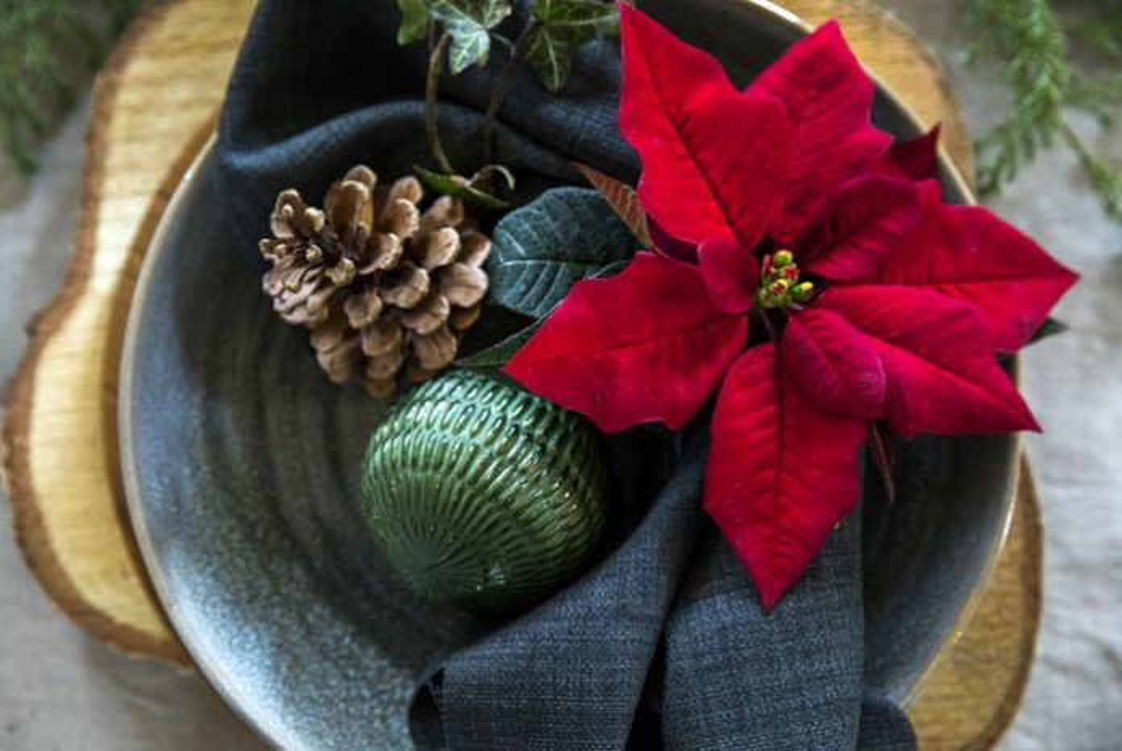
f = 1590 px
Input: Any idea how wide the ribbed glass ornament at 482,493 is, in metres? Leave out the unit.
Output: 0.065
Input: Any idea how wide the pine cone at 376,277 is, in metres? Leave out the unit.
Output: 0.056
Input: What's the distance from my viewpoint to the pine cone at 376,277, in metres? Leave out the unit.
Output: 0.429
